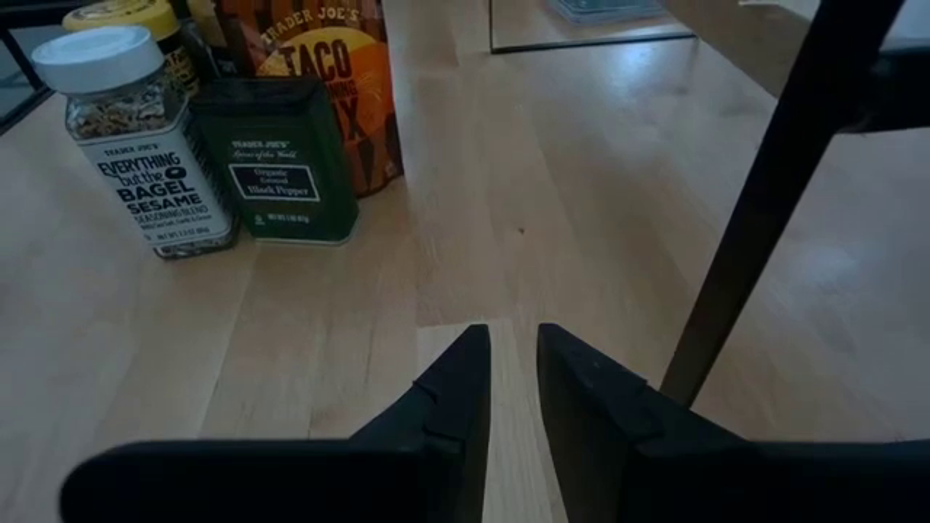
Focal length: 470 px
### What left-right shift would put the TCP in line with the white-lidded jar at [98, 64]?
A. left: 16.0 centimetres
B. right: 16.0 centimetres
A

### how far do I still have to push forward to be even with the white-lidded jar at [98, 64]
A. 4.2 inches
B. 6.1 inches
A

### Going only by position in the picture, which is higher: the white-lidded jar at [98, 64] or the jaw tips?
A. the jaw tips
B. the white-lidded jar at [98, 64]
B

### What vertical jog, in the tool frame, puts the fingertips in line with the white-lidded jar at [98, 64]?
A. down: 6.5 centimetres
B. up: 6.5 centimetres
B

